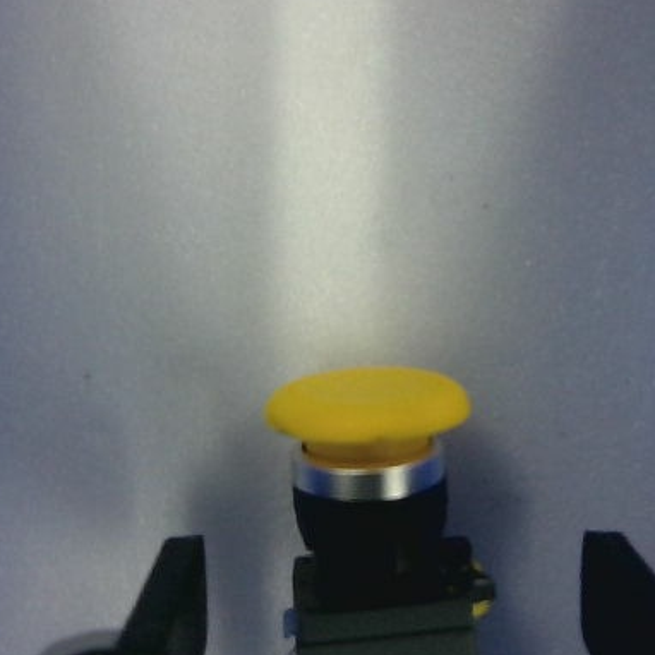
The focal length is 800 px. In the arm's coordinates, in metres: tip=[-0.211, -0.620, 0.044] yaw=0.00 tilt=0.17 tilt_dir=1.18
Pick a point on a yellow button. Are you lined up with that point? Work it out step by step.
Yellow button: at (369, 417)
Spot straight below the gripper: (391, 568)
Offset right in the image ≈ -0.005 m
Offset up in the image ≈ 0.032 m
Image right, in the arm's axes = (cos(yaw), sin(yaw)) = (cos(0.00), sin(0.00)) = (1.000, 0.000)
Image up, in the arm's axes = (-sin(yaw), cos(yaw)) = (0.000, 1.000)
Move = offset right · image right + offset up · image up = -0.005 · (1.000, 0.000) + 0.032 · (0.000, 1.000) = (-0.005, 0.032) m
New position = tip + move = (-0.211, -0.620) + (-0.005, 0.032) = (-0.216, -0.588) m
Length of the move = √((-0.005)² + 0.032²) = 0.032 m
Lined up (within 0.02 m)? 0.032 ≥ 0.02, so no
